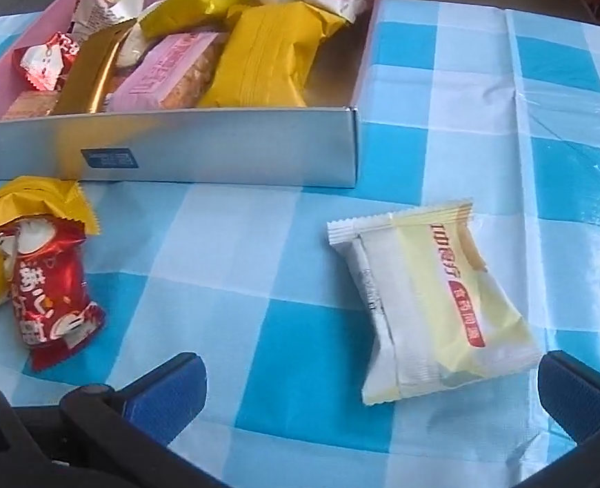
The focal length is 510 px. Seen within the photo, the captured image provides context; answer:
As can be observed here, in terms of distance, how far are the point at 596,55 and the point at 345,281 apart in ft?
0.814

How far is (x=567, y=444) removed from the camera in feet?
0.498

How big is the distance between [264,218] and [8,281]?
119mm

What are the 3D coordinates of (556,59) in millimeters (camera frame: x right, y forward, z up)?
(163, 288, 121)

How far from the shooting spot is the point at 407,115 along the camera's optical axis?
0.264 m

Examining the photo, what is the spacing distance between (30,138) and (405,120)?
0.663ft

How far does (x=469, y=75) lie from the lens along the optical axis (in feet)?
0.925

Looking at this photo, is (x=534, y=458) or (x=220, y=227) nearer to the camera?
(x=534, y=458)

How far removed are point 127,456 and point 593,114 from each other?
11.27 inches

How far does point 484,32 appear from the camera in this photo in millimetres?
311

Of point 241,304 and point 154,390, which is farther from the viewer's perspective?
point 241,304

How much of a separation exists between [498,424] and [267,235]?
12.4 centimetres

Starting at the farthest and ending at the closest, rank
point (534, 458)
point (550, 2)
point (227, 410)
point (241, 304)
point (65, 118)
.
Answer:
point (550, 2), point (65, 118), point (241, 304), point (227, 410), point (534, 458)

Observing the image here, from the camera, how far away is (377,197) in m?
0.232

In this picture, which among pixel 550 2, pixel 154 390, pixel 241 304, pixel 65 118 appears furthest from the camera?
pixel 550 2

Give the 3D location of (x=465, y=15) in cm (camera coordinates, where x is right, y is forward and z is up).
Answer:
(11.4, 32.8, 16.4)

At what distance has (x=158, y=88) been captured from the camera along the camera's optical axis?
252mm

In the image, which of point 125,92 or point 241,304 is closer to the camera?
point 241,304

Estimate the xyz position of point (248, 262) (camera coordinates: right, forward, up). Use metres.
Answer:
(-0.022, 0.218, -0.008)

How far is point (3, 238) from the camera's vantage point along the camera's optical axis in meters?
0.198

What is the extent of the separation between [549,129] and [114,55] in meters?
0.254

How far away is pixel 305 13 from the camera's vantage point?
0.848 ft

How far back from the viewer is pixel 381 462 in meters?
0.161
